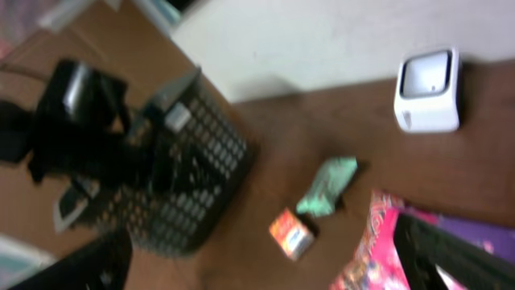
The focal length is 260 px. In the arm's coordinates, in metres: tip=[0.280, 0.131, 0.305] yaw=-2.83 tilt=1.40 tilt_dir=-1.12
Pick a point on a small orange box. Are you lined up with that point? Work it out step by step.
Small orange box: pixel (292, 234)
Where the gripper would land if lowered vertically: below the image
Gap right in the image ~ -0.131 m
Gap up in the image ~ 0.204 m
Image right, in the arm's axes = (cos(yaw), sin(yaw)) = (cos(-2.83), sin(-2.83)) = (-0.952, -0.307)
Image up, in the arm's axes = (-sin(yaw), cos(yaw)) = (0.307, -0.952)
Move = gap right * image right + gap up * image up = -0.131 * (-0.952, -0.307) + 0.204 * (0.307, -0.952) = (0.187, -0.154) m
Goal = tip + move = (0.280, 0.131) + (0.187, -0.154) = (0.467, -0.023) m
Length of the move = sqrt(0.187**2 + (-0.154)**2) = 0.242 m
Lined up (within 0.02 m)? 0.242 >= 0.02, so no
